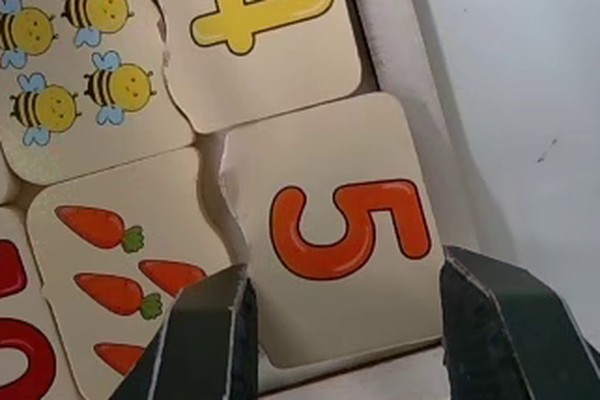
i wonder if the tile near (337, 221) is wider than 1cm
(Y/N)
Y.
